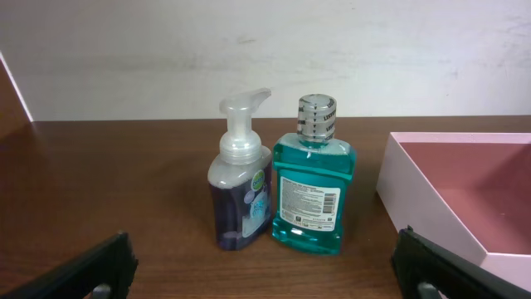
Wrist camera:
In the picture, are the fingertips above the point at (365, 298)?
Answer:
Yes.
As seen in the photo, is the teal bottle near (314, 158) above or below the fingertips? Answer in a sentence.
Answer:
In the photo, the teal bottle near (314, 158) is above the fingertips.
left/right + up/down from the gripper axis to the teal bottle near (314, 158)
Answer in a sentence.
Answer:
The gripper should go 4.2 cm to the right and 3.8 cm down.
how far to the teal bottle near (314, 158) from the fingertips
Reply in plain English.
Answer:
Distance from the fingertips to the teal bottle near (314, 158): 14.9 cm.
